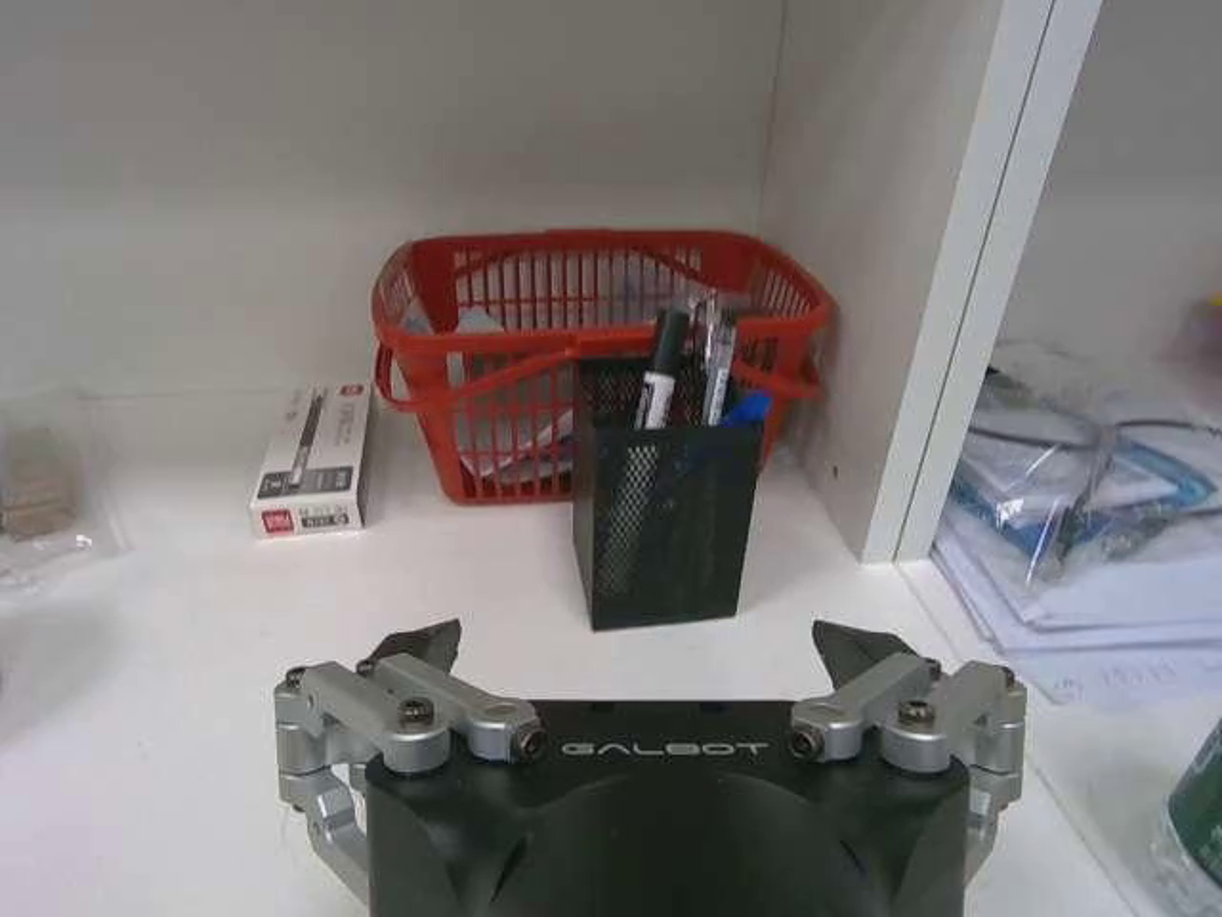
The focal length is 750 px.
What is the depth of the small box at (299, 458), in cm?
45.3
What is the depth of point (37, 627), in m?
0.33
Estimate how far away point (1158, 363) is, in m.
0.61
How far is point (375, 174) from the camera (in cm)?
49.3
